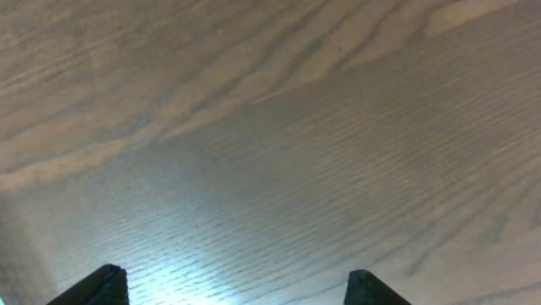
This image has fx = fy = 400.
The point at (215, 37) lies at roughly 30.2 cm from the camera.
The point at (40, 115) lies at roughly 29.4 cm from the camera.
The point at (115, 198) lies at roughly 30.7 cm from the camera.
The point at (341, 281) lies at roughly 33.3 cm from the camera.
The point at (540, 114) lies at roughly 33.6 cm from the camera.
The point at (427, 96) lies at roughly 32.5 cm from the camera.
